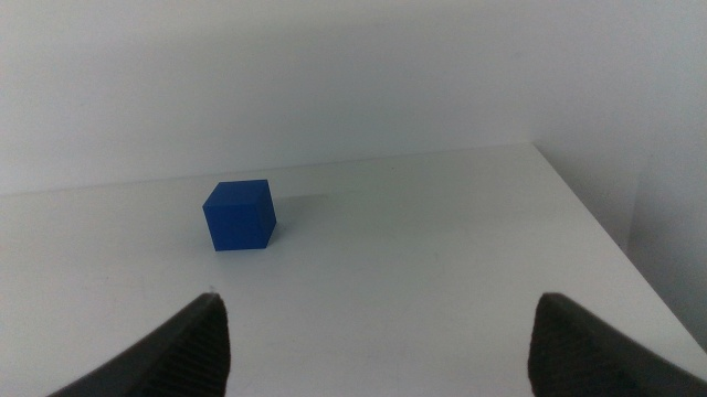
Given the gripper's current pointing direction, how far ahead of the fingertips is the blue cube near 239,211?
13.0 in in the pointing direction.
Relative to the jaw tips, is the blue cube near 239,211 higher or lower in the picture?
In the picture, the blue cube near 239,211 appears higher than the jaw tips.
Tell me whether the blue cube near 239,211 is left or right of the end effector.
Left, that's it.
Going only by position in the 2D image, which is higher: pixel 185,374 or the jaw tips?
In the 2D image, the jaw tips appear higher than pixel 185,374.
